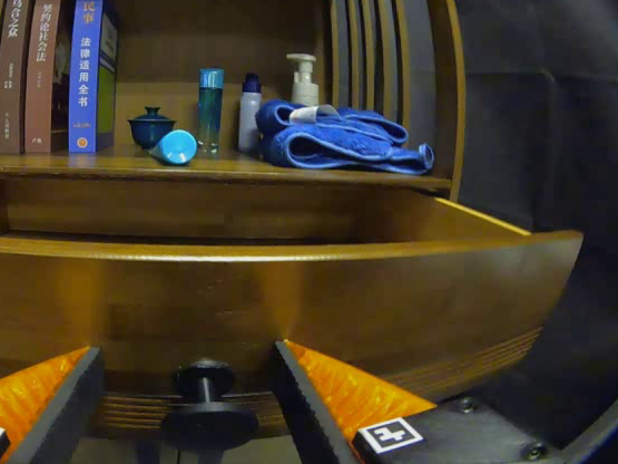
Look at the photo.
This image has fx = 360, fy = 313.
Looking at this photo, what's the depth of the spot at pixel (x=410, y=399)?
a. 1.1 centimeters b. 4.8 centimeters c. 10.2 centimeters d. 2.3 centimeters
c

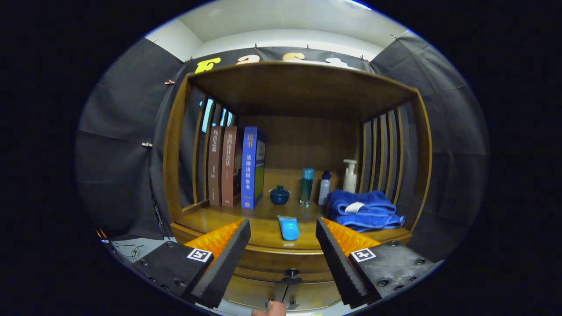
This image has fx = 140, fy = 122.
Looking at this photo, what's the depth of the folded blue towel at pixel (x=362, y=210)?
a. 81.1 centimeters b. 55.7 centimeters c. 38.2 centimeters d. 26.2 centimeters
d

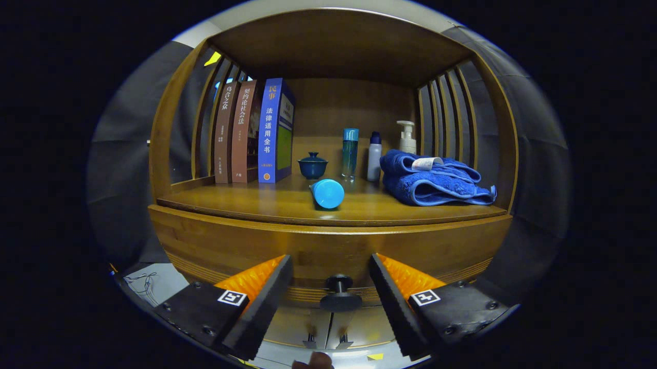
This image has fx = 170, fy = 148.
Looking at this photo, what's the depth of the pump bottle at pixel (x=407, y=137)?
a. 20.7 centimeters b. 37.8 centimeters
b

